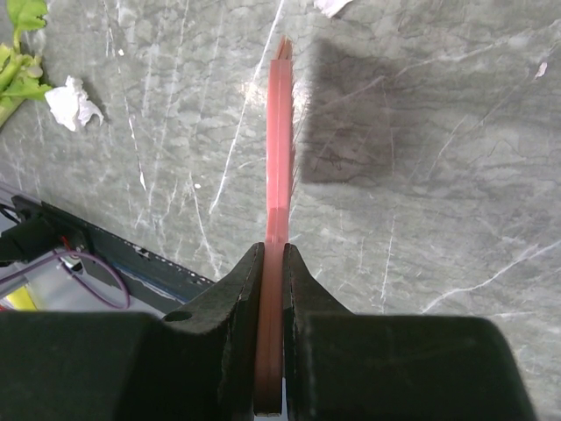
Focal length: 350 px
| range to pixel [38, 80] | 389 mm |
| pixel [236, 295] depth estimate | 89 mm |
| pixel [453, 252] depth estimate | 253 mm |
